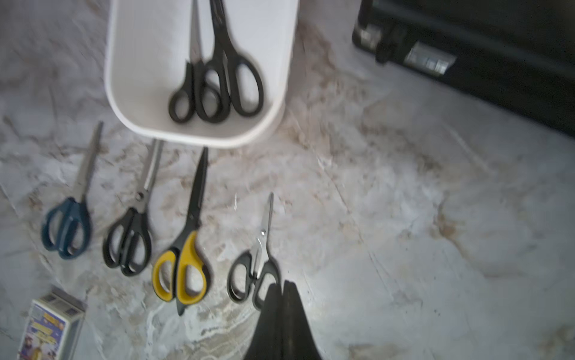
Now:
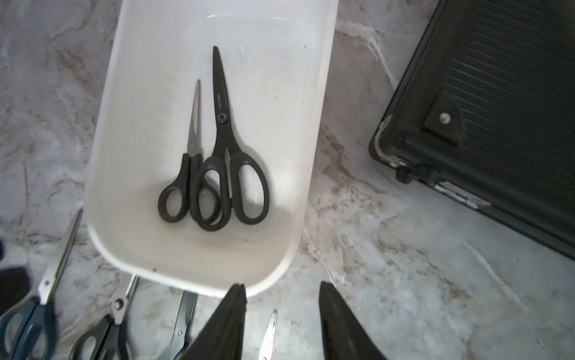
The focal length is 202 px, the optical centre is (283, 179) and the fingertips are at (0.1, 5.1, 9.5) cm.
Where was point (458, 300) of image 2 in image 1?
[431, 171]
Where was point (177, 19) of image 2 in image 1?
out of view
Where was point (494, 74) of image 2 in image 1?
out of view
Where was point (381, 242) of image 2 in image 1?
[364, 127]
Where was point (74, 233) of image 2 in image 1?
[97, 142]
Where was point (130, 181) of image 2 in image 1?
[143, 86]
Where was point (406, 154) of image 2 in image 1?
[379, 19]
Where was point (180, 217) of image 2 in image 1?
[188, 117]
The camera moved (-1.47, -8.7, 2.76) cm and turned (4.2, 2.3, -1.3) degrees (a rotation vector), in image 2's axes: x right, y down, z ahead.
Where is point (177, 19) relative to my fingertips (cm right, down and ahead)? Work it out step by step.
In image 1: out of view, so can't triangulate
Depth by eye ~ 19.6 cm
Right of the camera ~ -10.3 cm
Down from the camera ~ -14.5 cm
From the fingertips = (right, down, depth) - fingertips = (-10.3, -14.5, 19.6) - (0.1, 5.1, 9.5) = (-10.4, -19.6, 10.1) cm
Between the fingers? no
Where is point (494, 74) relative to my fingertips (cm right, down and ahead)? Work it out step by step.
In image 1: out of view, so can't triangulate
Depth by eye ~ 12.5 cm
Right of the camera ~ 13.2 cm
Down from the camera ~ -6.1 cm
From the fingertips = (right, down, depth) - fingertips = (13.2, -6.1, 12.5) - (0.1, 5.1, 9.5) = (13.1, -11.2, 3.0) cm
Between the fingers? no
